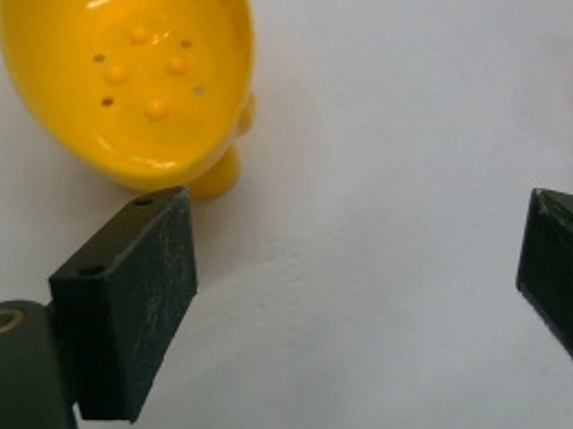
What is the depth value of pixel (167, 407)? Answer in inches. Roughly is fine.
About 6 inches
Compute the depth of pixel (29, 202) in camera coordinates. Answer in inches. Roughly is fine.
About 7 inches
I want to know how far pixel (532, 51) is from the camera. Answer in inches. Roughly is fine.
About 10 inches
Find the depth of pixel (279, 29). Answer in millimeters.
About 233 millimeters
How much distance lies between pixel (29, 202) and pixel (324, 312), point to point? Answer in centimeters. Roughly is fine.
About 11 centimeters
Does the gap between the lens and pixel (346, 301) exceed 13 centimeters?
Yes
